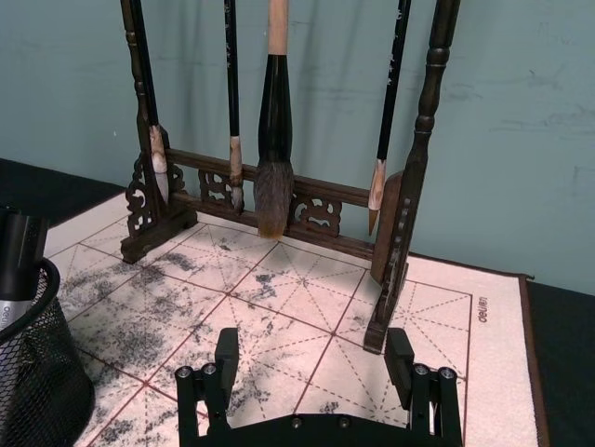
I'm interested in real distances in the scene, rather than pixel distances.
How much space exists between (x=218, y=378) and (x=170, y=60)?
39.6 cm

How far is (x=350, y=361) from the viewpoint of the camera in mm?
267

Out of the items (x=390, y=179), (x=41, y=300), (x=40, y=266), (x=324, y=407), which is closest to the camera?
(x=41, y=300)

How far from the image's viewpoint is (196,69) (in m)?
0.412

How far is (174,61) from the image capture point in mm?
419

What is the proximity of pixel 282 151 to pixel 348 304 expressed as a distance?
0.477 ft

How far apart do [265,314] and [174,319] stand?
75 millimetres

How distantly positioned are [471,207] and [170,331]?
0.986 ft

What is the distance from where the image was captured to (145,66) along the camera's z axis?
29.8 centimetres

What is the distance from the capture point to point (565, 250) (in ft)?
1.132

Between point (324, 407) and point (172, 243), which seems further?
point (172, 243)

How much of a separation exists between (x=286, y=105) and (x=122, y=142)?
34.1 centimetres

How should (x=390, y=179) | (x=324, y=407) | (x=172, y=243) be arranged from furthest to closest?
(x=172, y=243) > (x=390, y=179) > (x=324, y=407)

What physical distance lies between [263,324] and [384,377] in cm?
10.1

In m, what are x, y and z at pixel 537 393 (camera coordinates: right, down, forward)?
(0.162, 0.114, 0.243)

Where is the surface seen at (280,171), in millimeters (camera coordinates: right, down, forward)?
(-11, -39, 273)

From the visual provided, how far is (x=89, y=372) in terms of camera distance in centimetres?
25.5

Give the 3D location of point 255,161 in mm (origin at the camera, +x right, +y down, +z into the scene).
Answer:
(-48, -74, 436)

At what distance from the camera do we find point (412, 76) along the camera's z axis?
333 millimetres

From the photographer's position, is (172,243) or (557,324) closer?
(557,324)

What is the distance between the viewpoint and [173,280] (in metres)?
0.343

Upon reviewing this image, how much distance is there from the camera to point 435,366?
264 mm

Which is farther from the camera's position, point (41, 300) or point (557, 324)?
point (557, 324)
